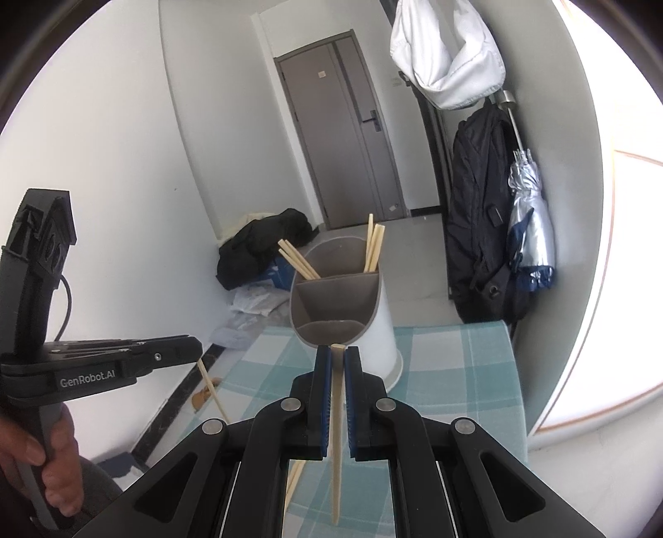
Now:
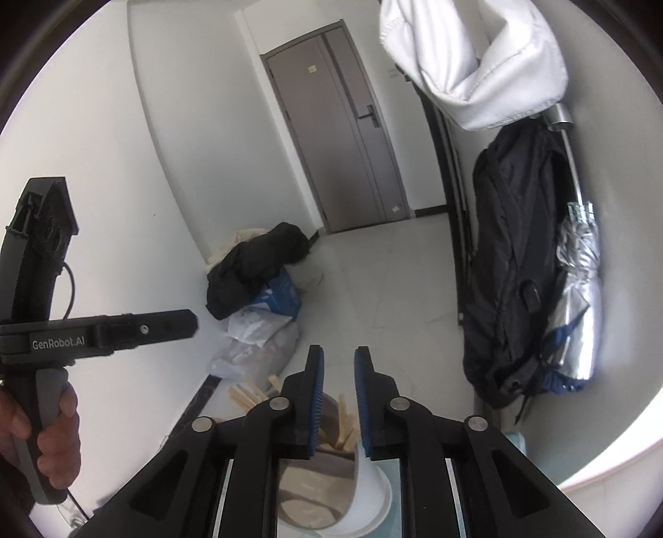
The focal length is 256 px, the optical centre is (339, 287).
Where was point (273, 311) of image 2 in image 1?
[278, 287]
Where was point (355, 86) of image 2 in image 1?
[360, 92]
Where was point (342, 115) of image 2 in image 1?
[347, 119]
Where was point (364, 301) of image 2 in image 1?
hidden
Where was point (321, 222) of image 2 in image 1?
[322, 219]
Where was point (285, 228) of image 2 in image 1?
[293, 212]
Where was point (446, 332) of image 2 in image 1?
[438, 305]
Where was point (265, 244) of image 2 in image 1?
[275, 223]
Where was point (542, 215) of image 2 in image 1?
[494, 158]
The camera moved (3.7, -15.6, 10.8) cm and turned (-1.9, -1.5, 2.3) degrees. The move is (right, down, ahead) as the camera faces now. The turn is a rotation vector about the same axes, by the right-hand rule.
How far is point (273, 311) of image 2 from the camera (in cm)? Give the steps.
Same point in image 1: (278, 287)
Lens distortion: small
Without the rotation = (278, 287) rotated by (1.9, 1.5, -2.3) degrees = (285, 281)
Shift in y = 281 - 311 = -30 px
Pixels from centre = 281 - 287 = -6 px
Depth = (focal length × move down - pixels from centre × move ahead) / shift = (256 × (-15.6) - (-6) × 10.8) / (-30) = (-3993.6 - (-64.8)) / (-30) = -3928.8 / (-30) = 131.0 cm
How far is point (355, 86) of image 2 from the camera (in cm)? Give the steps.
Same point in image 1: (360, 92)
Lens distortion: too large to triangulate
Depth by eye ≈ 166.8 cm
